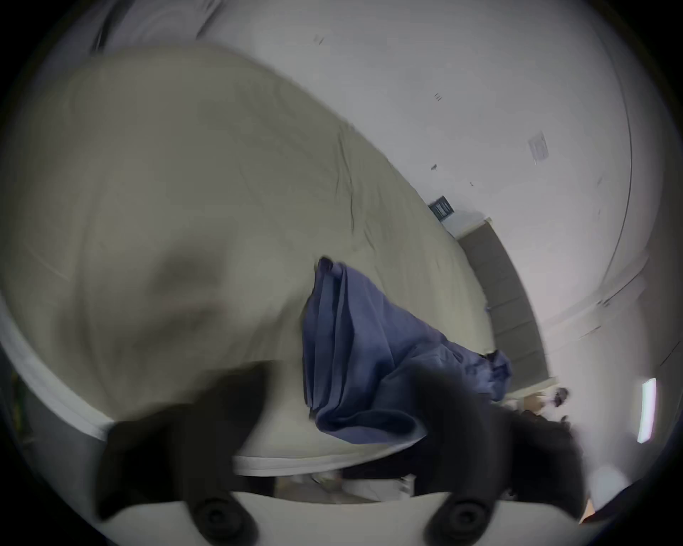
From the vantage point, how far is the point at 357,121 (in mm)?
872

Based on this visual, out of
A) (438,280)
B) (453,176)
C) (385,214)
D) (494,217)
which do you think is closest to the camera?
(385,214)

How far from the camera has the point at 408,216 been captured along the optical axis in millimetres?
546

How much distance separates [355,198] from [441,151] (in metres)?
1.03

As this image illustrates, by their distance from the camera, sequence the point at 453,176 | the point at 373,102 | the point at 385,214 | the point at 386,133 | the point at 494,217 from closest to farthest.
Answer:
1. the point at 385,214
2. the point at 373,102
3. the point at 386,133
4. the point at 453,176
5. the point at 494,217

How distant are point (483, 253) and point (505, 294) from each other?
341 mm

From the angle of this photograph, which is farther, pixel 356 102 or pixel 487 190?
pixel 487 190

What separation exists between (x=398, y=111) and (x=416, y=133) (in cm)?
15.9

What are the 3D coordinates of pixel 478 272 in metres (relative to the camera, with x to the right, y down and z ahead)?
(0.878, -0.006, 1.111)

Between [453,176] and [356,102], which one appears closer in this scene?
[356,102]

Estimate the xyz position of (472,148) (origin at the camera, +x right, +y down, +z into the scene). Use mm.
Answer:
(785, -752, 892)

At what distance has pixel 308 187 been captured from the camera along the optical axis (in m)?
0.24

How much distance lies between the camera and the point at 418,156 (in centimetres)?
100.1

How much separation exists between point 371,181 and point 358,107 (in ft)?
2.45

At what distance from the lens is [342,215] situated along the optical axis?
0.874ft

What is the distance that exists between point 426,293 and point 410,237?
0.475 ft

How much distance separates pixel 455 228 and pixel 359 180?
4.417ft

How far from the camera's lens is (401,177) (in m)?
0.79

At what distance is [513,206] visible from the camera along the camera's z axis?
1138mm

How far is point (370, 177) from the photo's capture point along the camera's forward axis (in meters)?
0.44

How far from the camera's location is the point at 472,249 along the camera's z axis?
1227 millimetres

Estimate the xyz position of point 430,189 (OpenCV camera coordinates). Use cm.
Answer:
(58.3, -54.9, 117.1)

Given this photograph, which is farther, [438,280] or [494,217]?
[494,217]
